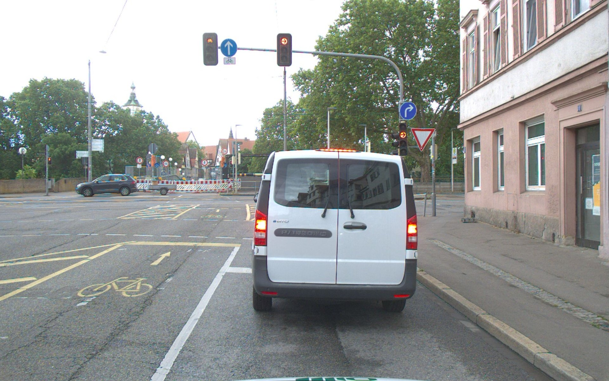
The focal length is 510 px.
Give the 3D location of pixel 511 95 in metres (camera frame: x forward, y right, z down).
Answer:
(14.69, 5.79, -2.51)

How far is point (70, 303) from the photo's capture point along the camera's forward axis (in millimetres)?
6402

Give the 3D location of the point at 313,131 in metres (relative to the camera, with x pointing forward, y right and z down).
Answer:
(48.32, 0.37, -5.02)

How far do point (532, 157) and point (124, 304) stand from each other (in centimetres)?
1149

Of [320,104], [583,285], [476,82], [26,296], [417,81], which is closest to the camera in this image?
[26,296]

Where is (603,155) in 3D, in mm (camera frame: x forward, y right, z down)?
(9993, 5732, -601)

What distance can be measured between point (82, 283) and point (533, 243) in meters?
9.72

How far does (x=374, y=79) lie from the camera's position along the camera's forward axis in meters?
42.4

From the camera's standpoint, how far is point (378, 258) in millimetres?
5467

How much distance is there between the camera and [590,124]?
35.6ft

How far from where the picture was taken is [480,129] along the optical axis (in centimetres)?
1756

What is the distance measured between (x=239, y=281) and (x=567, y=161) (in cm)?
793

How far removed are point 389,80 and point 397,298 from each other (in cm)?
4184

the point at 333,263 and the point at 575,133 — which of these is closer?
the point at 333,263

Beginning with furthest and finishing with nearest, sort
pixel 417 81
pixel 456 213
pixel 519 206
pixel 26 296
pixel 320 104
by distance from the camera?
pixel 320 104, pixel 417 81, pixel 456 213, pixel 519 206, pixel 26 296

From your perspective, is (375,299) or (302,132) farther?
(302,132)

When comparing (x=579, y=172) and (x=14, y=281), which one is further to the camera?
(x=579, y=172)

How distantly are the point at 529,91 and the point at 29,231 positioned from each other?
1424 cm

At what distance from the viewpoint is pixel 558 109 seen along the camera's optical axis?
38.6 ft

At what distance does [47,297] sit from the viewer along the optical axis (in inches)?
265

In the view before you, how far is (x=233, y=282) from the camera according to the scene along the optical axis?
7.89 meters

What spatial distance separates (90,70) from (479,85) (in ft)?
126

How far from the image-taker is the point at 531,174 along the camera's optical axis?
13940 mm
